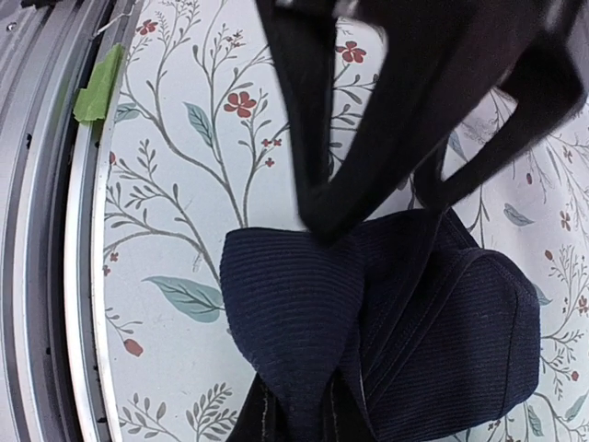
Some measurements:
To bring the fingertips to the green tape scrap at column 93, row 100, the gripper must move 0.122 m to the left, 0.086 m up and 0.106 m forward.
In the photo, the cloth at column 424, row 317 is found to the right of the gripper.
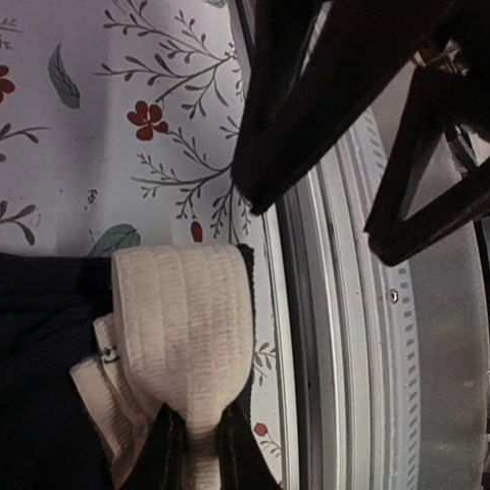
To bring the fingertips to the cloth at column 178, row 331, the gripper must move 0.006 m to the left, 0.029 m up and 0.006 m forward.
